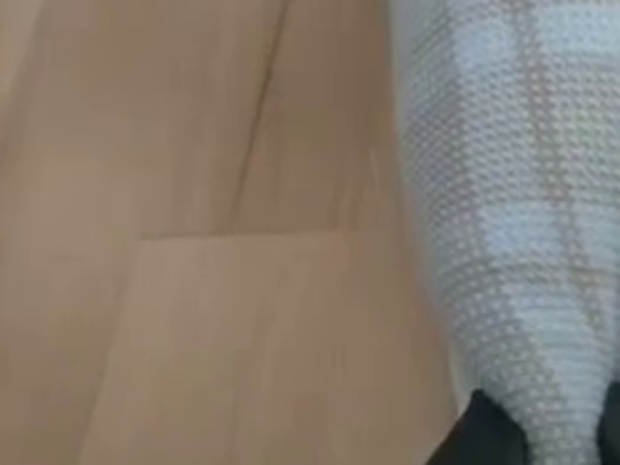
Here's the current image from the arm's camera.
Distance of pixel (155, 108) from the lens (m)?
about 0.160m
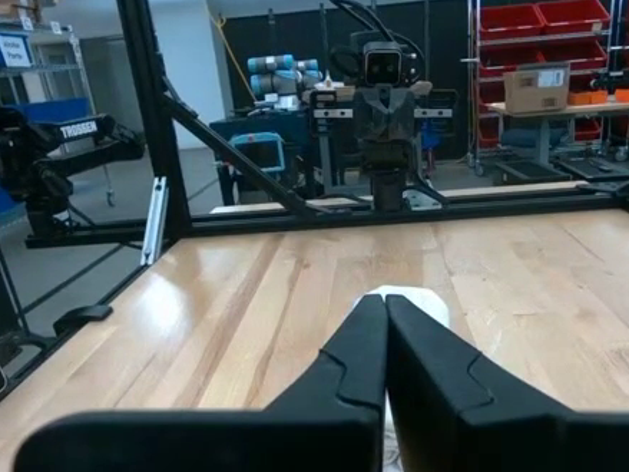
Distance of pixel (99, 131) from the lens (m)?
about 0.725m
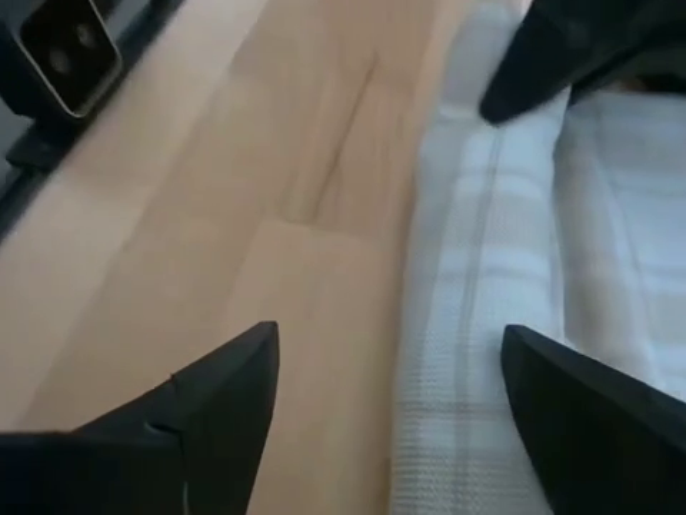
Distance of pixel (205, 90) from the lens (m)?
about 0.227m
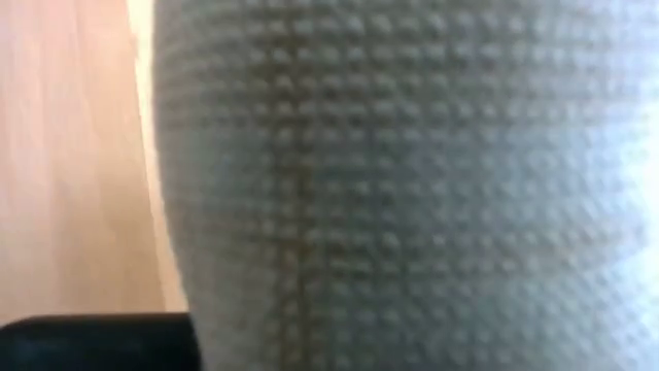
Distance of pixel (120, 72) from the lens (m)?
about 0.221m
